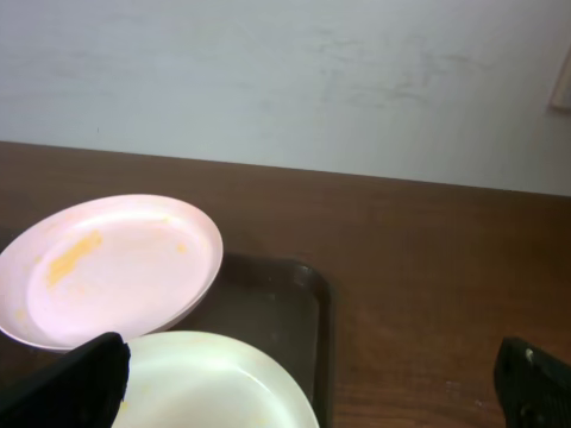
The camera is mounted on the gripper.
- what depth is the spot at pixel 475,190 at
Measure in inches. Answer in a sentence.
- It's about 23.7 inches away.
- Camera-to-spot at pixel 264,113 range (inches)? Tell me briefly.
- Looks like 23.3 inches.
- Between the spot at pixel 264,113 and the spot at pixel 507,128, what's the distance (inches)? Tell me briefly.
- approx 14.6 inches
